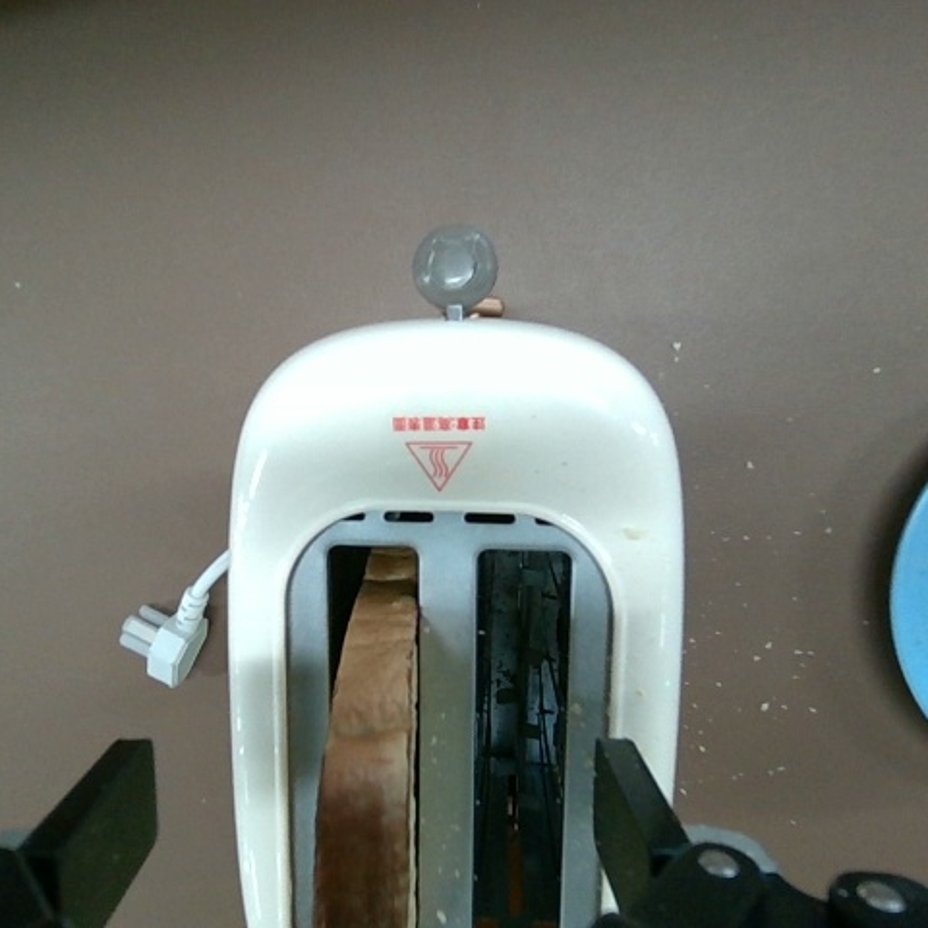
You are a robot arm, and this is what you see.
The forward distance from the fingertips along the tool axis to the cream toaster at (453,580) is 44mm.
The left-right offset of the cream toaster at (453,580) with respect to the end effector is 18mm to the right.
To bring the fingertips to the brown bread slice at (374,745), the gripper must move 0mm to the left, 5mm up and 6mm back.
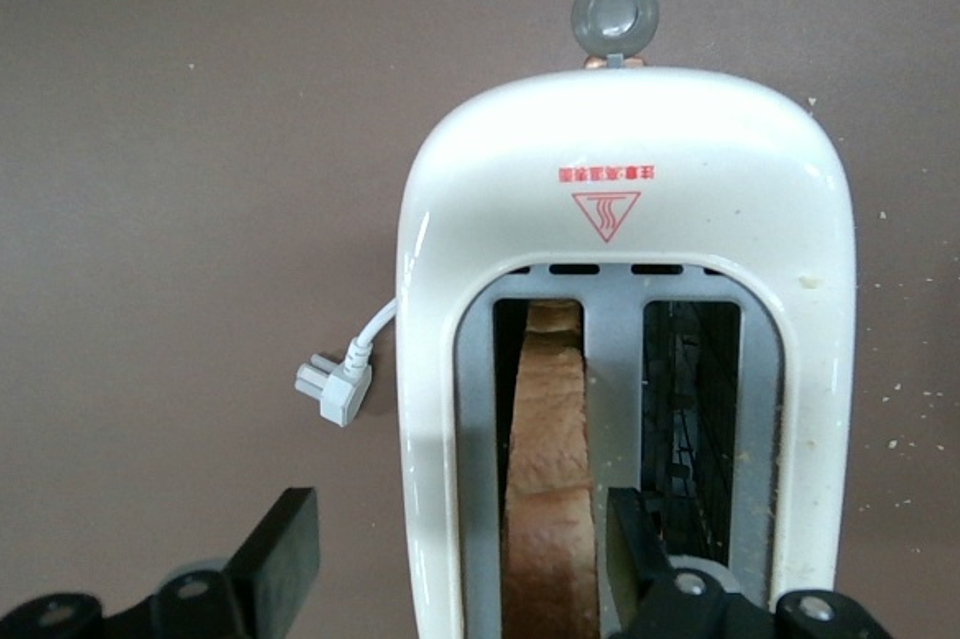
The left-right offset of the slice at (549,445) with respect to the end effector is 21mm to the right.
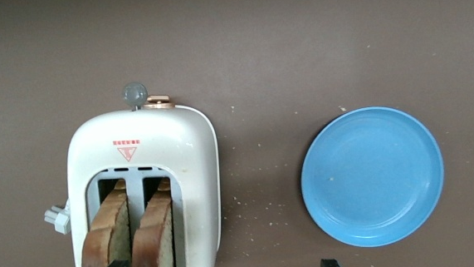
The left-right offset of the blue plate at (373,175) with respect to the end effector is 193mm to the right.
